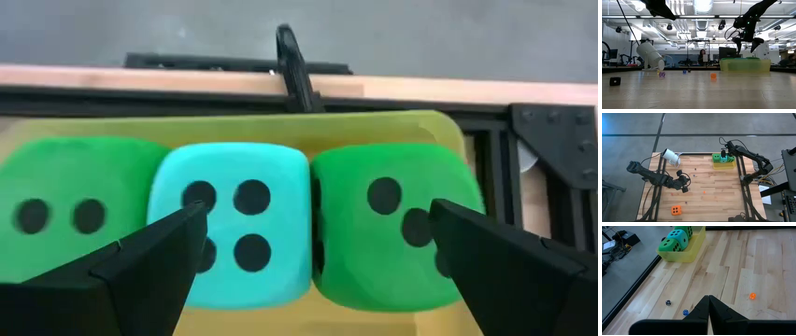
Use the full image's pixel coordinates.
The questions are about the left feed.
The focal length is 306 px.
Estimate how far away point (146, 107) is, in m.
0.217
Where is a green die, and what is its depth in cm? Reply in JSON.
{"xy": [71, 224], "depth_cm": 14.3}
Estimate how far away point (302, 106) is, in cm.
20.7
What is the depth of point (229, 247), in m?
0.141
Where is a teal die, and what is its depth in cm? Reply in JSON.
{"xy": [234, 224], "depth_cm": 14.3}
